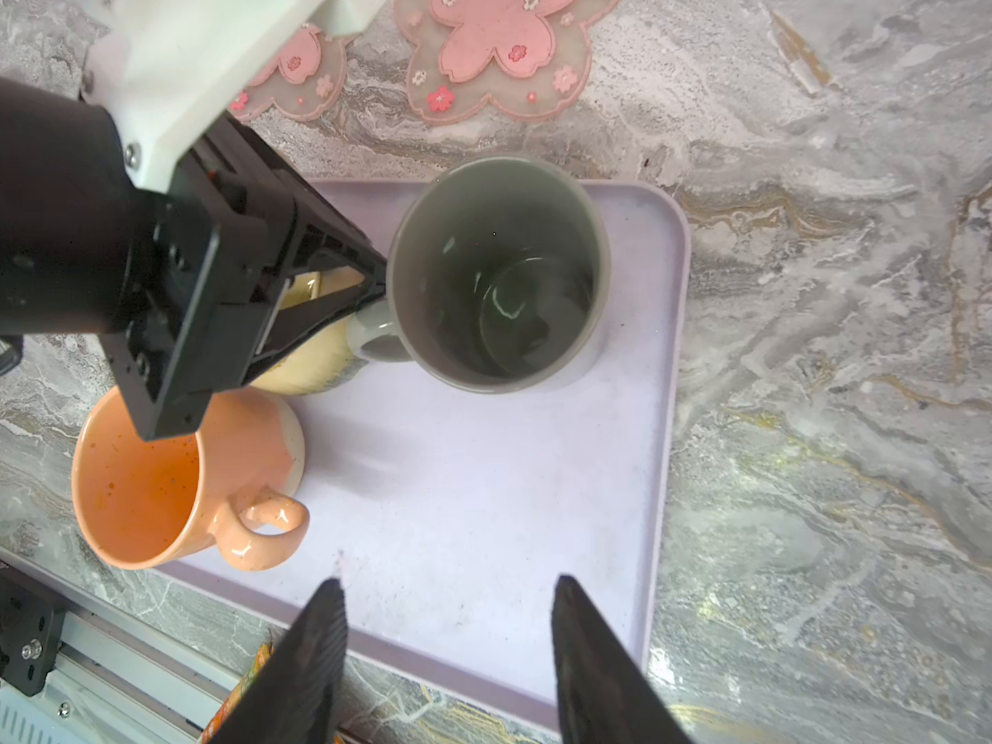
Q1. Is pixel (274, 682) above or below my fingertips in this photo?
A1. Pixel (274, 682) appears below the fingertips in the photo.

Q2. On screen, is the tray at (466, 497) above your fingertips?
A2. Yes.

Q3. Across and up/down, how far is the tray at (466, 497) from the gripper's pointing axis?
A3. It's 1.5 cm to the right and 11.3 cm down in the gripper's frame.

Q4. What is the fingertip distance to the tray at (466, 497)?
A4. Distance is 18.2 cm.

